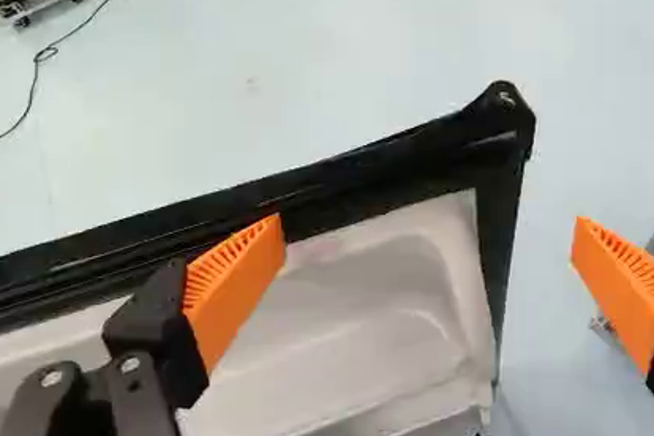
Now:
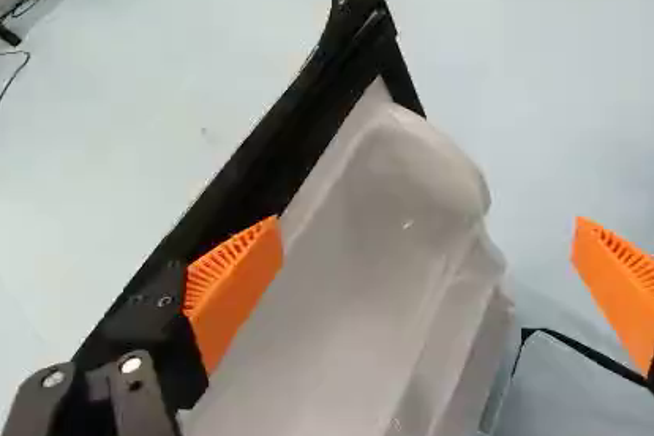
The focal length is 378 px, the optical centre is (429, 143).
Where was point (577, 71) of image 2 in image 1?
[589, 129]
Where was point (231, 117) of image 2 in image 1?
[276, 78]
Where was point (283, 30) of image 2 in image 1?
[347, 20]
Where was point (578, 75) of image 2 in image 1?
[590, 132]
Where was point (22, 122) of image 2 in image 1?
[111, 31]
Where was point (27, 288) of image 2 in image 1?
[61, 162]
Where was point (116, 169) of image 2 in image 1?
[168, 91]
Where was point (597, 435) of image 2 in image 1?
out of view
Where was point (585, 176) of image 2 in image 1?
[561, 222]
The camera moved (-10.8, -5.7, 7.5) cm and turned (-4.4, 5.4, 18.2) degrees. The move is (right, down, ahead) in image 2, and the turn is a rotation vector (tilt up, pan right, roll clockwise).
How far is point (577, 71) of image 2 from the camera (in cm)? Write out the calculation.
Match in image 1: (589, 129)
Lens distortion: small
With the camera's turn undone = (589, 129) rotated by (4.4, -5.4, -18.2) degrees = (534, 58)
Disparity in x = 534 - 577 = -43 px
Pixels from centre = 534 - 429 = 105 px
Depth = (focal length × move right - pixels from centre × move ahead) / disparity = (378 × (-10.8) - 105 × 7.5) / (-43) = (-4082.4 - 787.5) / (-43) = -4869.9 / (-43) = 113.3 cm
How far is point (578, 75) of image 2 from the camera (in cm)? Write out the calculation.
Match in image 1: (590, 132)
Lens distortion: small
With the camera's turn undone = (590, 132) rotated by (4.4, -5.4, -18.2) degrees = (536, 61)
Disparity in x = 536 - 578 = -42 px
Pixels from centre = 536 - 429 = 107 px
Depth = (focal length × move right - pixels from centre × move ahead) / disparity = (378 × (-10.8) - 107 × 7.5) / (-42) = (-4082.4 - 802.5) / (-42) = -4884.9 / (-42) = 116.3 cm
